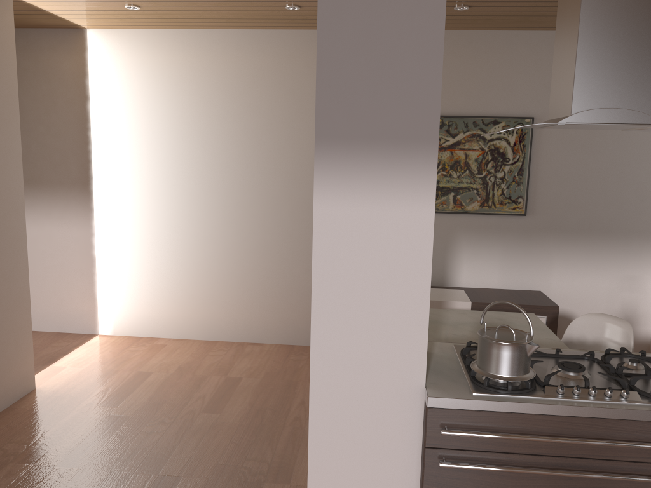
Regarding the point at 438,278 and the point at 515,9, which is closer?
the point at 515,9

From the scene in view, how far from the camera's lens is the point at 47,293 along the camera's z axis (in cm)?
519

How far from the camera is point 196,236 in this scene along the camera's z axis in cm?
498

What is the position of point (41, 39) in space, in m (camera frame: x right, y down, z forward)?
(-2.43, -1.75, 4.84)

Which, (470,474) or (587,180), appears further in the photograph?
(587,180)

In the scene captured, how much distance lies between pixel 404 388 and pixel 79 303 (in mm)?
4104

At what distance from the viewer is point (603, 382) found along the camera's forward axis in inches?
78.9

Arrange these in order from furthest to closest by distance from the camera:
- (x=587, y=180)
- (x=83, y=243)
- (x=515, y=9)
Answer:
(x=83, y=243), (x=587, y=180), (x=515, y=9)

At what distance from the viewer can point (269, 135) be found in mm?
4781

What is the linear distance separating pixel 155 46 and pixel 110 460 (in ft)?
10.9

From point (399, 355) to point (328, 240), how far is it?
1.52 ft

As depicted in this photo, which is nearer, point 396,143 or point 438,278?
point 396,143

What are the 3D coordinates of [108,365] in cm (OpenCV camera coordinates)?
(-172, 96, 446)

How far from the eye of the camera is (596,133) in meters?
4.54

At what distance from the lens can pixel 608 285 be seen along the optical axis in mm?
4711

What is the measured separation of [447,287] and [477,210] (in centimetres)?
69

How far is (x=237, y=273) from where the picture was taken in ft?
16.4

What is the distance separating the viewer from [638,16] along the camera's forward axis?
1766 mm

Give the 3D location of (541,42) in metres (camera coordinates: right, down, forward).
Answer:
(1.72, -1.60, 4.47)

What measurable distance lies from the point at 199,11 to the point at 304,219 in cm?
182

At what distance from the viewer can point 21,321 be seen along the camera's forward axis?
12.5 feet

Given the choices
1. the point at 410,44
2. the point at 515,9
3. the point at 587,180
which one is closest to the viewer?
the point at 410,44

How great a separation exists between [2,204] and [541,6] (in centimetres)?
373
